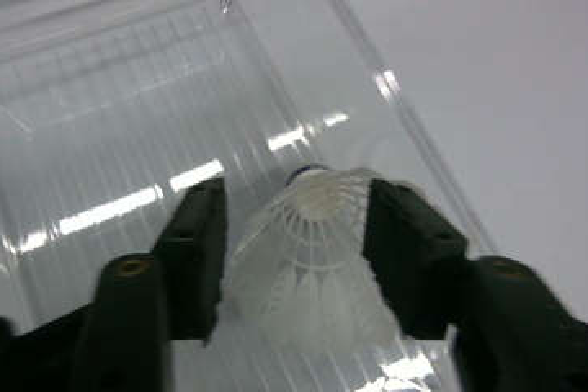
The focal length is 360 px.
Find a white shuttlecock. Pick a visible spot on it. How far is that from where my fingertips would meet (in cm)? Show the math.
Where the fingertips would meet: pixel (294, 219), depth ≈ 11.4 cm
White shuttlecock: pixel (301, 288), depth ≈ 16.5 cm
Ahead = object depth − fingertip depth = 16.5 − 11.4 = 5.1 cm
Right of the fingertips ≈ 0.7 cm
Down from the fingertips ≈ 3.5 cm
Distance = √(ahead² + right² + down²) = √(5.1² + 0.7² + 3.5²) = 6.2 cm
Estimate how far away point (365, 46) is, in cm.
20.4
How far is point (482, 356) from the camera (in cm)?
6.1
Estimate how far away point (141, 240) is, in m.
0.166
